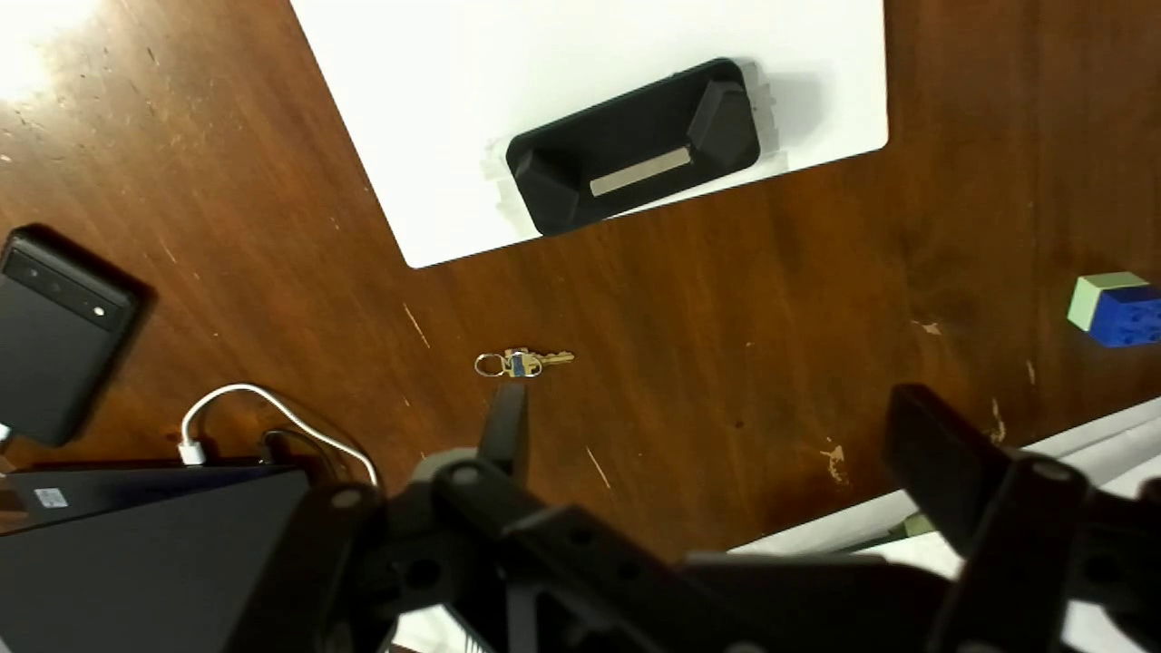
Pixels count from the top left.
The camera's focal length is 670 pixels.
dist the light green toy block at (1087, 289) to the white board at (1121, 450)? 15.2 cm.
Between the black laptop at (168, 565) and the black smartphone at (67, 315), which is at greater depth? The black laptop.
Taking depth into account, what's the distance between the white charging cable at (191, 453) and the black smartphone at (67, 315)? 12.5 cm.
